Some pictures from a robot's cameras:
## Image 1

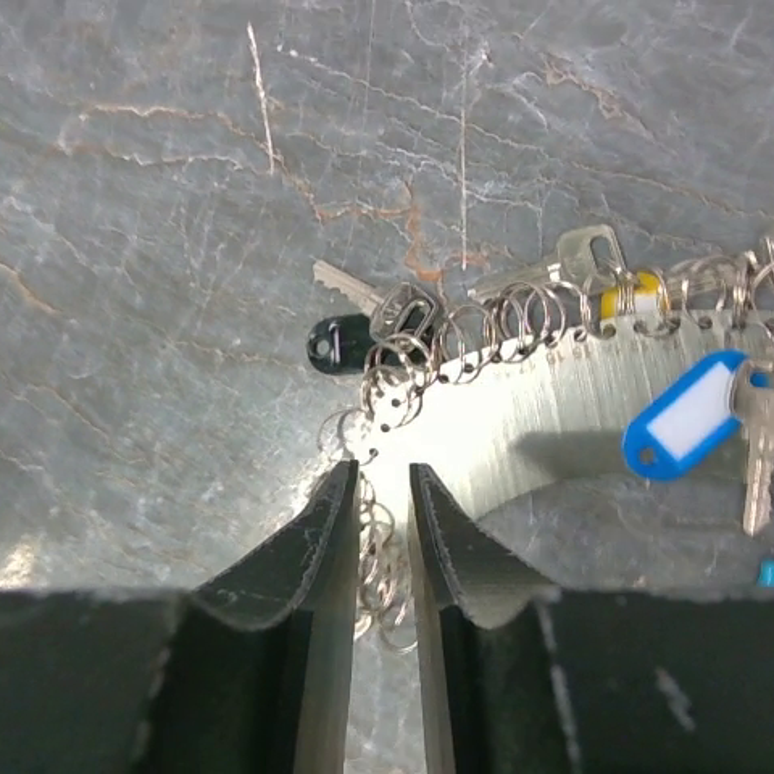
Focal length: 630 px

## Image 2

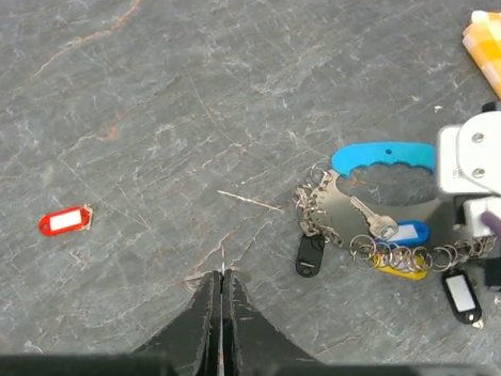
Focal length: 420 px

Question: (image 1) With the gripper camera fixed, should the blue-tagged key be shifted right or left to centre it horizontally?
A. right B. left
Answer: B

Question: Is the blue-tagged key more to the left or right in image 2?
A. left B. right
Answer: B

